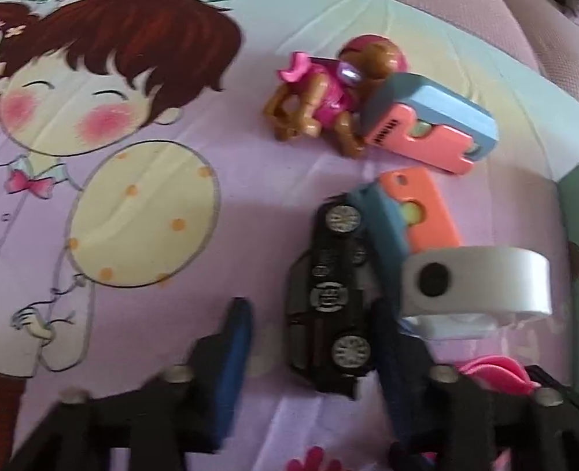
Which one is farther, camera-wise: the pink toy pup at (328, 98) or pixel (226, 460)? Answer in a sentence.
Comparing pixel (226, 460) and the pink toy pup at (328, 98), the more distant object is the pink toy pup at (328, 98).

Find the distance between the white wristband at (479, 281) and the camera. Answer in a sentence.
Looking through the camera, the white wristband at (479, 281) is about 8.6 cm away.

In this picture, how far from the camera is pixel (9, 222)? Tell me briefly.
Looking through the camera, pixel (9, 222) is about 11.7 cm away.

Checking: how far is pixel (226, 460) from the pink toy pup at (328, 98)? Answer in a sentence.
The pink toy pup at (328, 98) lies at a distance from pixel (226, 460) of about 14.6 cm.

